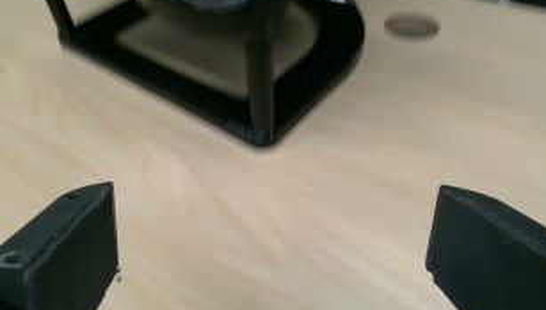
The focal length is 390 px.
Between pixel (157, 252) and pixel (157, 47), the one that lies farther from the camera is pixel (157, 47).
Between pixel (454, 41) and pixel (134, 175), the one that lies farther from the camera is pixel (454, 41).
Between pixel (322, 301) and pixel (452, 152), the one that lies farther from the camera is pixel (452, 152).
